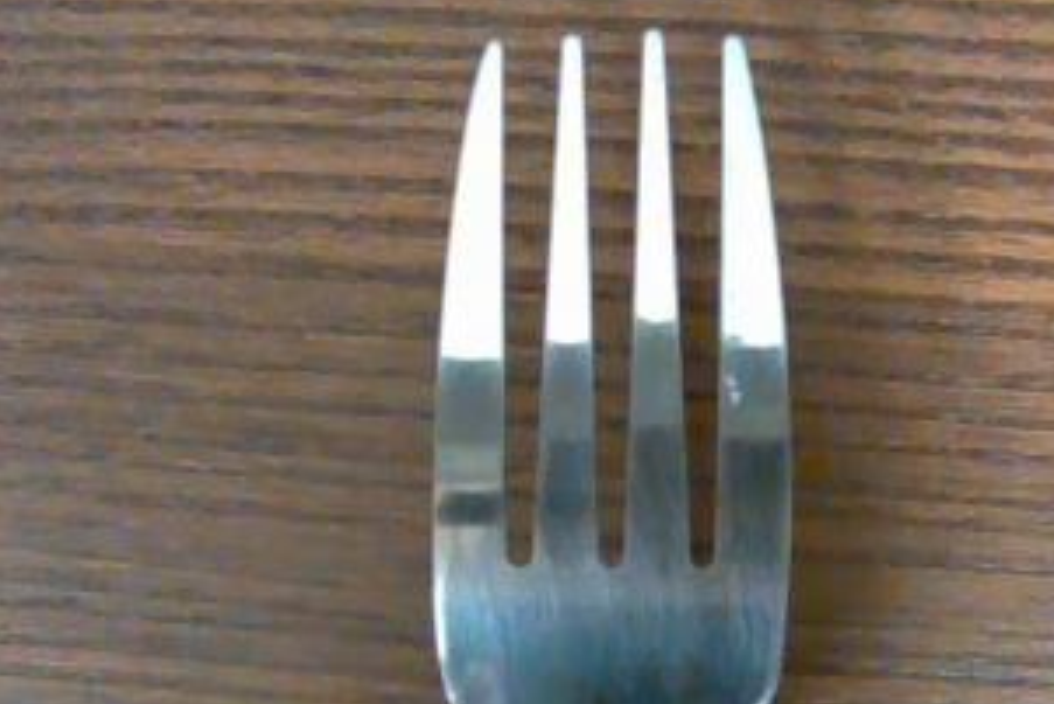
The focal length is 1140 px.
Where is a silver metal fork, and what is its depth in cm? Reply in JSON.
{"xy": [604, 660], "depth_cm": 9.1}
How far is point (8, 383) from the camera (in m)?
0.09
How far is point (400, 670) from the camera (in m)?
0.10
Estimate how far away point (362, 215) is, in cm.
9.3
